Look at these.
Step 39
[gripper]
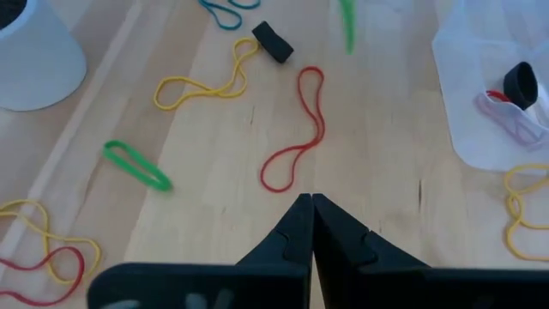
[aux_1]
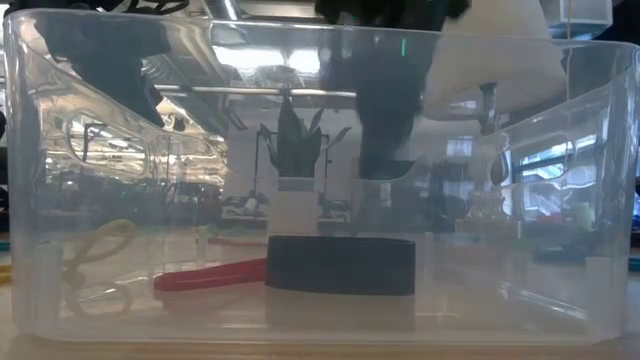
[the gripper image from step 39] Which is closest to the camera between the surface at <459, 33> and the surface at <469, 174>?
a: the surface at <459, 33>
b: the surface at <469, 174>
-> b
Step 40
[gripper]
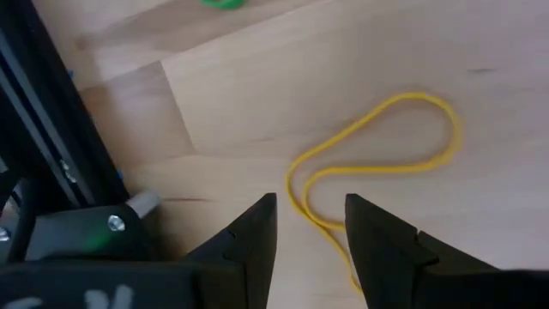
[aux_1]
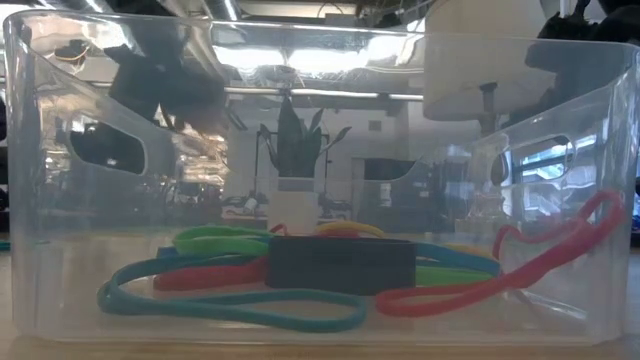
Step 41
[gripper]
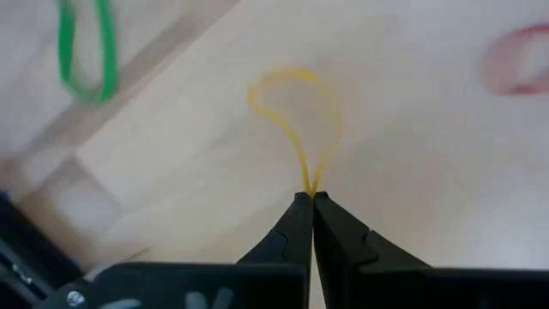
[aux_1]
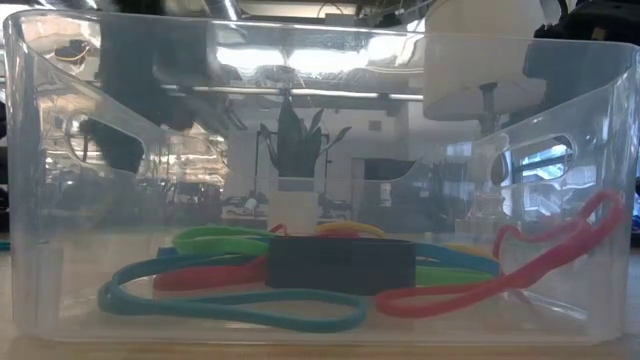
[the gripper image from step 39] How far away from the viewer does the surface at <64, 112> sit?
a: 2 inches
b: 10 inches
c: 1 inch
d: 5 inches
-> b
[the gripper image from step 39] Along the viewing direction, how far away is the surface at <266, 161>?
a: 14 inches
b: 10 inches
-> b
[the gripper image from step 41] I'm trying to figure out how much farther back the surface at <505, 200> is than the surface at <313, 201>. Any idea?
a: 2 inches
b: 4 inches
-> a
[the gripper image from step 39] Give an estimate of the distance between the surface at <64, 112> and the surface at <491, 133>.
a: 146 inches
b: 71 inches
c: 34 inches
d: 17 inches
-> d
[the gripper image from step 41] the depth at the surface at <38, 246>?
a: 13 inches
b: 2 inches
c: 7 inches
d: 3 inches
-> c
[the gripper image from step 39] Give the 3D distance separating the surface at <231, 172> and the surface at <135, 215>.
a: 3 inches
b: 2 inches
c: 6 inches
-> a
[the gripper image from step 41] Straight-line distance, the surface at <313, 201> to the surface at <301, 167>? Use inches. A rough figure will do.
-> 2 inches.
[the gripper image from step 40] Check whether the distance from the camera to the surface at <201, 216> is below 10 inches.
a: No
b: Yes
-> b
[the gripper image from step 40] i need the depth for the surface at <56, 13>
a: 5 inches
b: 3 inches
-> a
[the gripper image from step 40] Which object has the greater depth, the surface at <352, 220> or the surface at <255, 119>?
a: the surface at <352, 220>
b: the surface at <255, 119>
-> b
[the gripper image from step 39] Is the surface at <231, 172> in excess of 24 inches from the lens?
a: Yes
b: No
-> b
